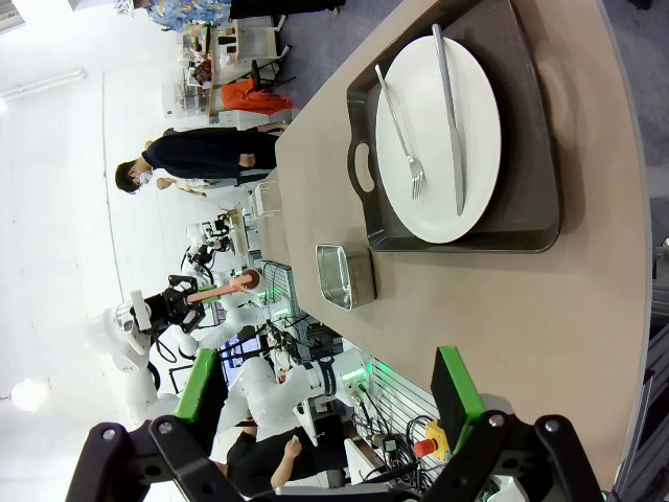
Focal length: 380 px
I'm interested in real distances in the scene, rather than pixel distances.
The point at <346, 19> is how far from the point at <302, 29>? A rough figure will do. 105 cm
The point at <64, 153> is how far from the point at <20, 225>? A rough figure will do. 114 cm
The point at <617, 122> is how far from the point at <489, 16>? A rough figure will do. 19 cm
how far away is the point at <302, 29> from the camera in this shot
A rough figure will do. 323 cm
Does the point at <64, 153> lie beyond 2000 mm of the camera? Yes
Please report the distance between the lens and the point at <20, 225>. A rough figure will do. 374 cm
